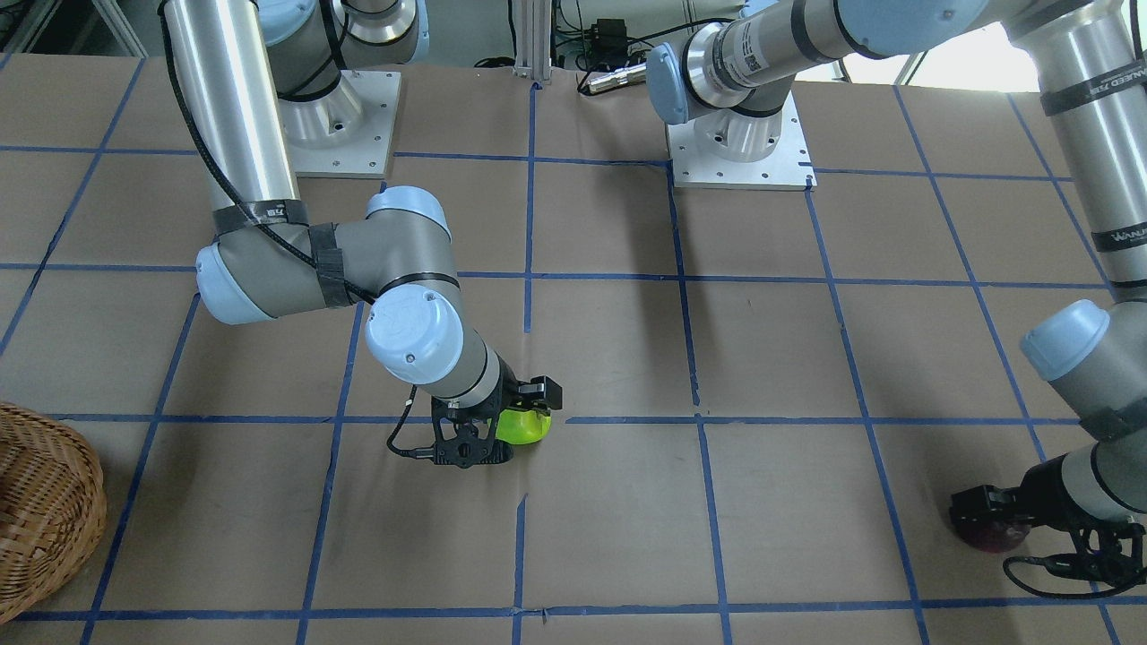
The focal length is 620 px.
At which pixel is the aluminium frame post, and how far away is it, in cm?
(533, 60), 116.0 cm
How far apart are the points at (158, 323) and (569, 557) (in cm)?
67.3
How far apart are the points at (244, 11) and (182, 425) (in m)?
0.548
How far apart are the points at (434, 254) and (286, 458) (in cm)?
41.4
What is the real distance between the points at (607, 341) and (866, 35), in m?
0.499
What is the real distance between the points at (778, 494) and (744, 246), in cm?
40.6
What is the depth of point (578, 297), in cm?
95.1
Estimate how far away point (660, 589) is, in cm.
75.4
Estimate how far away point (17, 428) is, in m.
0.752
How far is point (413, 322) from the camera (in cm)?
51.6
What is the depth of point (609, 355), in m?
0.907
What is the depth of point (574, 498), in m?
0.802
